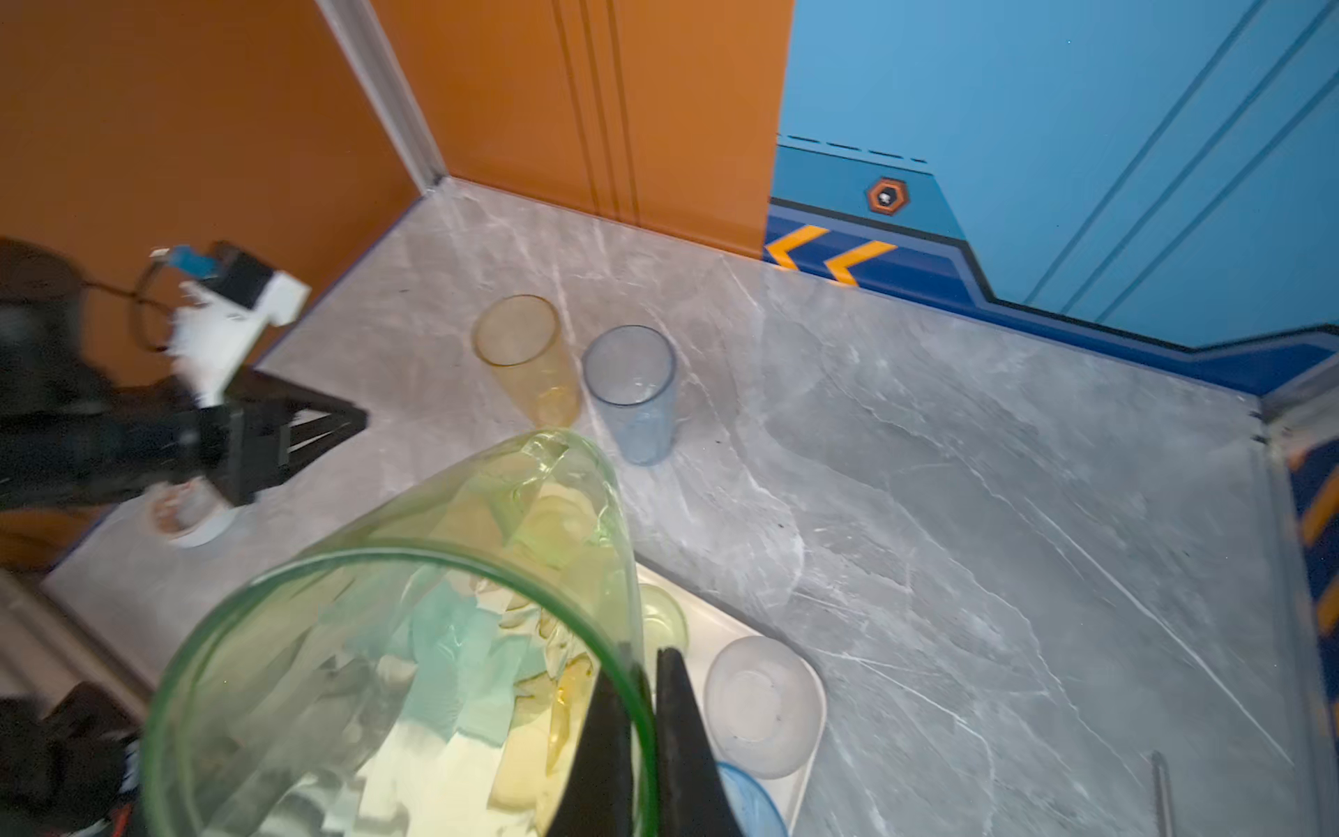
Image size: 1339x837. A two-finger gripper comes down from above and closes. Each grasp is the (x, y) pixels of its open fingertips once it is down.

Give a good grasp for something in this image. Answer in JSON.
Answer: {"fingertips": [[589, 401], [682, 386]]}

